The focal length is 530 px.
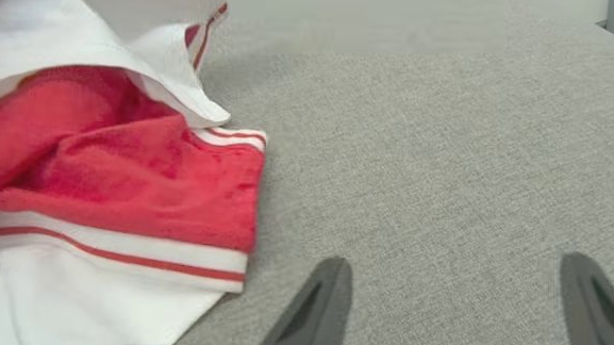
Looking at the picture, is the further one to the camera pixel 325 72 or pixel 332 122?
pixel 325 72

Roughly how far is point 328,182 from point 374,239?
0.147 ft

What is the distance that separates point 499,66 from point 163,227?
214mm

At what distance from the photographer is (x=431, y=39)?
1.177ft

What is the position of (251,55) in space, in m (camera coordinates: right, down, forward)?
(-0.035, -0.079, 0.389)

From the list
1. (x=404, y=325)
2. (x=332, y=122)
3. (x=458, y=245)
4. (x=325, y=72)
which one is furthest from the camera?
(x=325, y=72)

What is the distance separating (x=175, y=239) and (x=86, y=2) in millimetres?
138

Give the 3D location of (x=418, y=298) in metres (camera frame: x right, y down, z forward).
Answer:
(0.043, 0.049, 0.198)

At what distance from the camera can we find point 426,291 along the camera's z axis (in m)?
0.200

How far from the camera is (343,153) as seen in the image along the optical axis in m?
0.274

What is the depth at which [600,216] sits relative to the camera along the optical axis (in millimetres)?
207

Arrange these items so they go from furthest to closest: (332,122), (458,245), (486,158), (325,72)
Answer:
(325,72) → (332,122) → (486,158) → (458,245)

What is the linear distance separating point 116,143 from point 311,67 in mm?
142

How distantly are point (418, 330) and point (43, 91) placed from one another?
193 mm

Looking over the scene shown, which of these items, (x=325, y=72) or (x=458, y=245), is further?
(x=325, y=72)

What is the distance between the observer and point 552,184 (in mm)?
226

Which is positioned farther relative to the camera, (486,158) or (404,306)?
(486,158)

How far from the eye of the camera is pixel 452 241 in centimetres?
21.4

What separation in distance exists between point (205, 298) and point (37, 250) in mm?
73

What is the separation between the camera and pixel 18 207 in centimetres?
24.1

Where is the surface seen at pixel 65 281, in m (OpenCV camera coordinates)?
(-0.092, 0.043, 0.226)

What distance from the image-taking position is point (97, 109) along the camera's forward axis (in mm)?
271

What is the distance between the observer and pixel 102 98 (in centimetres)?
27.4
